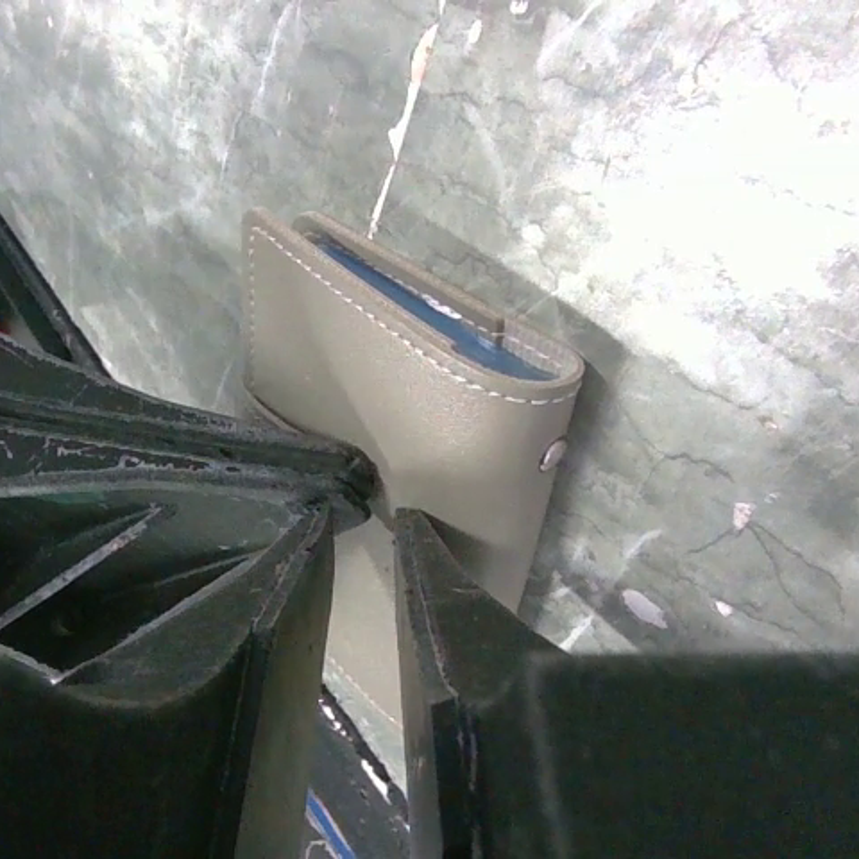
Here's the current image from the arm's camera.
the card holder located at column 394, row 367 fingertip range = 3.3 cm
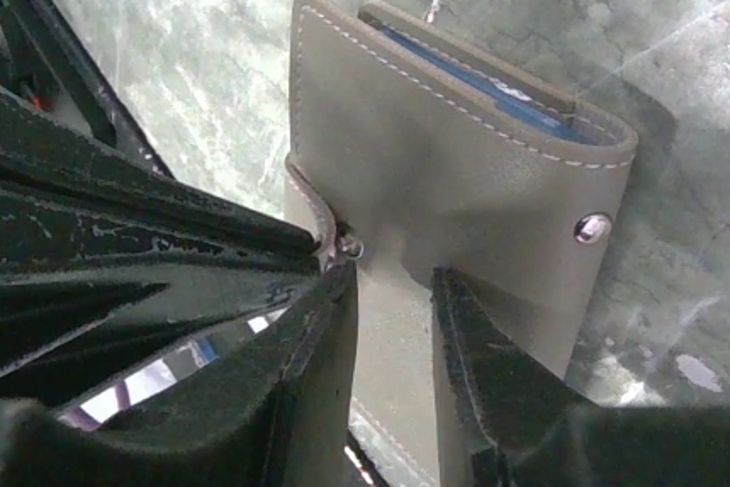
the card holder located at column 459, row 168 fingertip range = 3.0 cm
